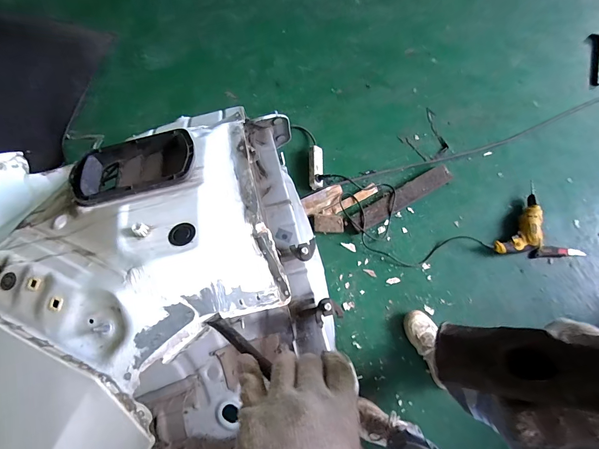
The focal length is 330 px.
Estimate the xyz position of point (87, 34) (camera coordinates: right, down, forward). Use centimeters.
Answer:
(-101.2, -91.0, 155.6)

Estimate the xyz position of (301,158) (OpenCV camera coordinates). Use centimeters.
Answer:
(0.9, -27.6, 136.4)

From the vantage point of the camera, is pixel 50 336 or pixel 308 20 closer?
pixel 50 336

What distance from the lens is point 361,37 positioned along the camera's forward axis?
1663mm

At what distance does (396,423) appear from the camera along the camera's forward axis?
3.220 ft

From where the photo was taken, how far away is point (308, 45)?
1635 mm

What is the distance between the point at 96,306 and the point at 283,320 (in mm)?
366

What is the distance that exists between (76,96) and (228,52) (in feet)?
2.287

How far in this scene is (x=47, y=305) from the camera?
0.370 metres

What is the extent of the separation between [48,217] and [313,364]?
0.458 meters

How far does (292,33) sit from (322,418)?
180.2 cm

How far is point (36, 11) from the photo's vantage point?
1656mm

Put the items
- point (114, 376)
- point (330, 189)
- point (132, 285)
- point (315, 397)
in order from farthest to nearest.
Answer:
point (330, 189) > point (132, 285) > point (114, 376) > point (315, 397)

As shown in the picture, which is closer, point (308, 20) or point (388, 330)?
point (388, 330)

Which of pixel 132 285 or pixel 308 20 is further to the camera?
pixel 308 20

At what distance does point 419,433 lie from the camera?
0.919 m

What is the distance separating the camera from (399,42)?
1.620m

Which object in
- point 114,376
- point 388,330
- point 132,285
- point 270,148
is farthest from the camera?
point 388,330

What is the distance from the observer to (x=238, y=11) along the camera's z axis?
5.475ft

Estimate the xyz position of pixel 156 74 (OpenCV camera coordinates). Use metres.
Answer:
(-0.642, -0.671, 1.459)

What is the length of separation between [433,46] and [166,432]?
186.4 cm

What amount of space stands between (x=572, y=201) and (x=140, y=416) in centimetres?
160.3

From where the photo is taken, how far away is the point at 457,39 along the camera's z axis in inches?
65.67
